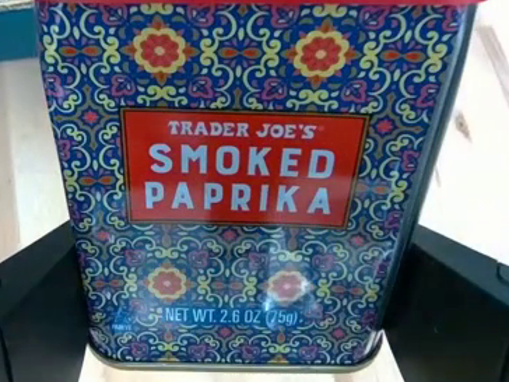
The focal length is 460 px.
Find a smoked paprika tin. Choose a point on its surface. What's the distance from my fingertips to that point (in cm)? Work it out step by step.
Where the fingertips would meet: at (240, 232), depth ~ 10.9 cm
Smoked paprika tin: at (252, 45), depth ~ 6.1 cm
Ahead = object depth - fingertip depth = 6.1 - 10.9 = -4.8 cm
Right of the fingertips ~ -0.3 cm
Down from the fingertips ~ -3.3 cm
Distance = sqrt(ahead**2 + right**2 + down**2) = sqrt((-4.8)**2 + (-0.3)**2 + (-3.3)**2) = 5.8 cm
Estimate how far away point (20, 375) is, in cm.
6.5
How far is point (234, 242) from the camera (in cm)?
7.8
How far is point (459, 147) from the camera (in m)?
0.30
